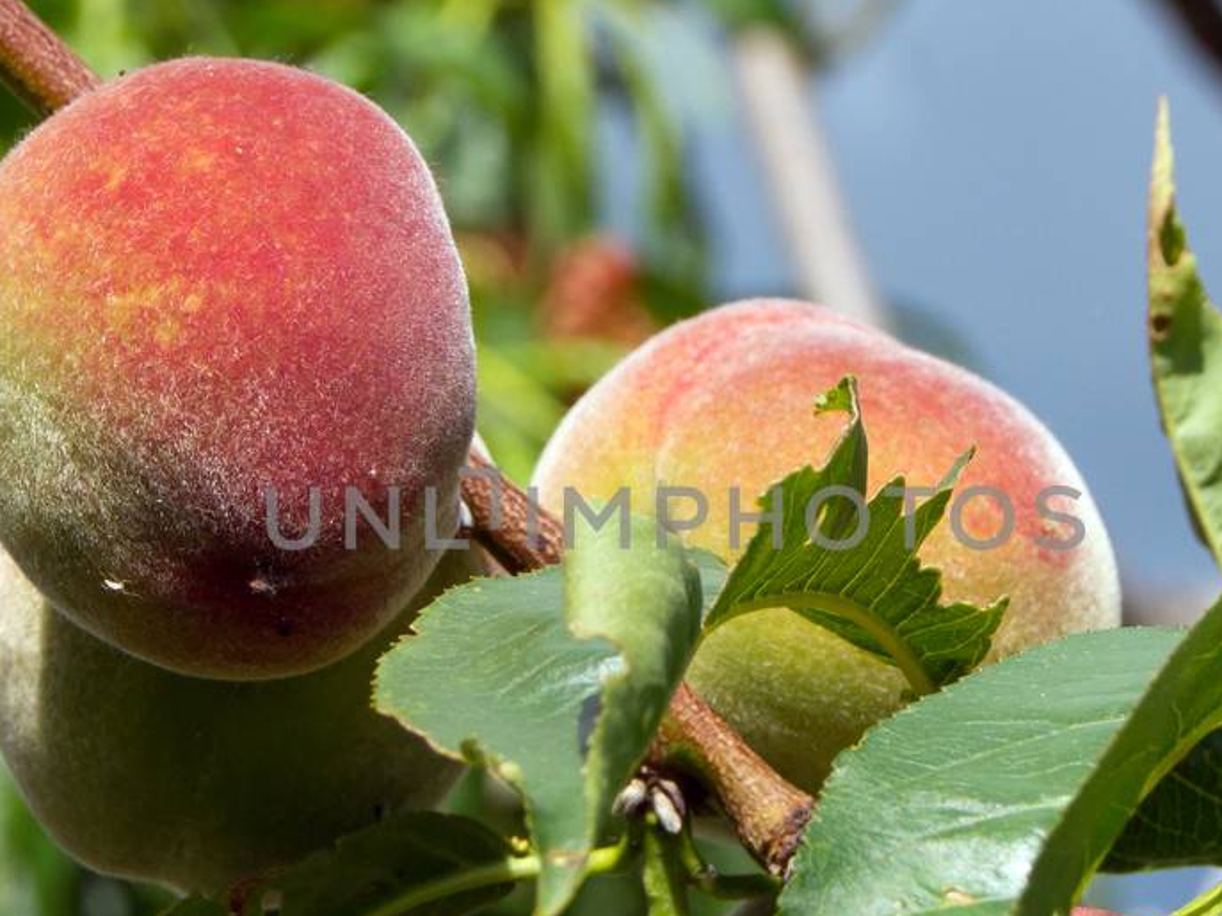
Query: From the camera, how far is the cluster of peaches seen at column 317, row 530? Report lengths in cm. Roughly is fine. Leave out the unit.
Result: 39
